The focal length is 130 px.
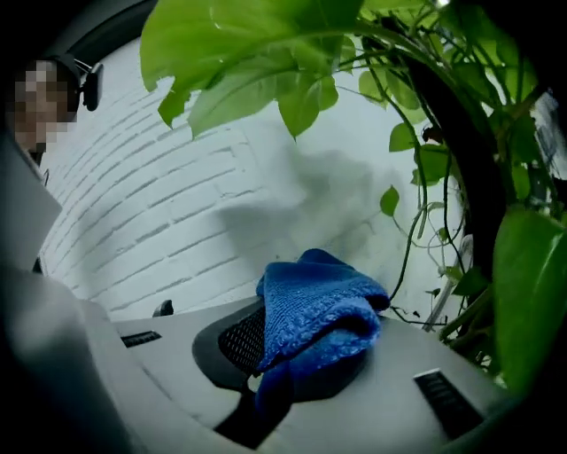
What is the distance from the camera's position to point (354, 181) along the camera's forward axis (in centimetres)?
40.5

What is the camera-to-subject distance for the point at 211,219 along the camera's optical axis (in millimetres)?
301

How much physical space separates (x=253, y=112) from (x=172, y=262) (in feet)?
1.25

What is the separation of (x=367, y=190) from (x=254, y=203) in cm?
38.1

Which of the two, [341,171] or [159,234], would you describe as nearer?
[159,234]

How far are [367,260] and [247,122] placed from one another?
0.58 m

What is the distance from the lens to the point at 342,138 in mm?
404

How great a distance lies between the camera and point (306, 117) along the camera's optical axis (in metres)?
0.23

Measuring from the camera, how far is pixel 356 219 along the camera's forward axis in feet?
1.31

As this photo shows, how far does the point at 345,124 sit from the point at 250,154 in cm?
39.2

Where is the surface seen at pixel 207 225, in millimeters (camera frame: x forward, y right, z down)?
(298, -183, -3)

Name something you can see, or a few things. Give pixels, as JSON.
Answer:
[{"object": "blue cloth", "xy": [322, 302]}]

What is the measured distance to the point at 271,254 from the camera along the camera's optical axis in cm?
33.2

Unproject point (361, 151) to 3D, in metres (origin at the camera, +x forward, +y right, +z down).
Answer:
(0.422, 0.286, -0.282)

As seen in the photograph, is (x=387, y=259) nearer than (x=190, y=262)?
No

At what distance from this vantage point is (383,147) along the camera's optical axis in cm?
46.1

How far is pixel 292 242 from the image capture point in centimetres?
34.7

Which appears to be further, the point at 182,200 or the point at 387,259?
the point at 387,259
